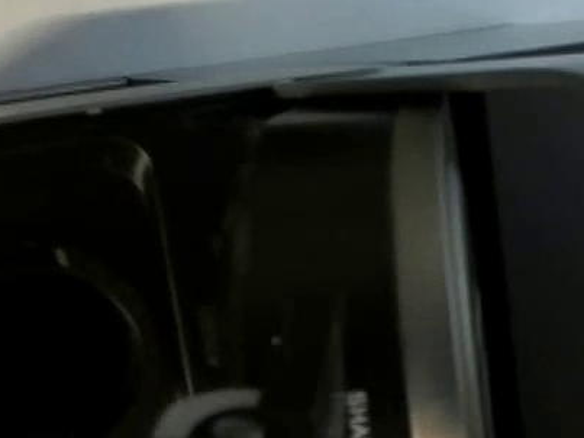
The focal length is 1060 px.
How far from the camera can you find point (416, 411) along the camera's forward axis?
0.166 m

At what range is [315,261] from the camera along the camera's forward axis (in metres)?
0.176

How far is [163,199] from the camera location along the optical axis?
270 millimetres

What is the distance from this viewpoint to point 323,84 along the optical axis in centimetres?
23.5

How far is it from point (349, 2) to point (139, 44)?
116mm

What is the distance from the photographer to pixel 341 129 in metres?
0.201

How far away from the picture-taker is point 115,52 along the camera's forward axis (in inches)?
22.02

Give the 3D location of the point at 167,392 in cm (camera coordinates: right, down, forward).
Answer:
(-3.1, 4.4, 27.7)

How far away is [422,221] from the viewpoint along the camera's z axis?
17.8 cm

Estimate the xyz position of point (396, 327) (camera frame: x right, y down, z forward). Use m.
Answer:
(0.017, 0.017, 0.169)

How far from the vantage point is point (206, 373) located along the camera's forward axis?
27.7cm

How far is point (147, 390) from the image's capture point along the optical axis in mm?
276

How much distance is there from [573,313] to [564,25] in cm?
40.7

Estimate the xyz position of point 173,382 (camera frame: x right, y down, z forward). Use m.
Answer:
(-0.030, 0.042, 0.278)
